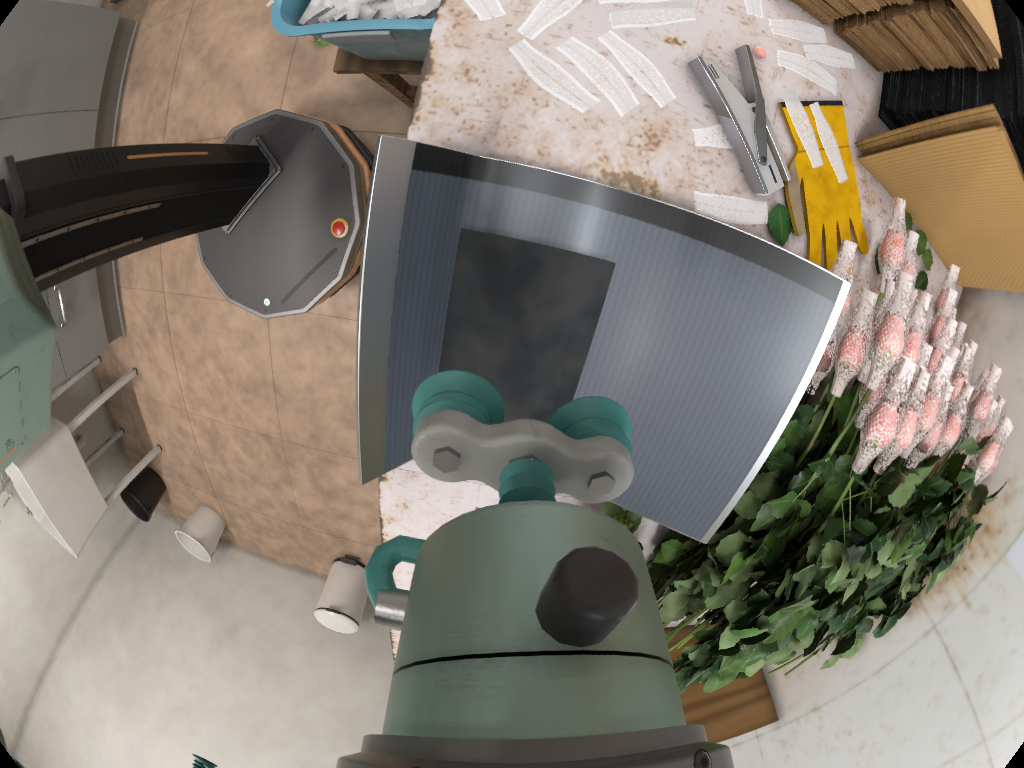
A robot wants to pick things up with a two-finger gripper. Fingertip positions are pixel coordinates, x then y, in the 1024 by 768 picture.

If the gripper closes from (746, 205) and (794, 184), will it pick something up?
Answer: No

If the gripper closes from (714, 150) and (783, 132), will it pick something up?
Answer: Yes

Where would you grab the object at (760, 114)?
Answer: [[707, 134], [773, 106]]

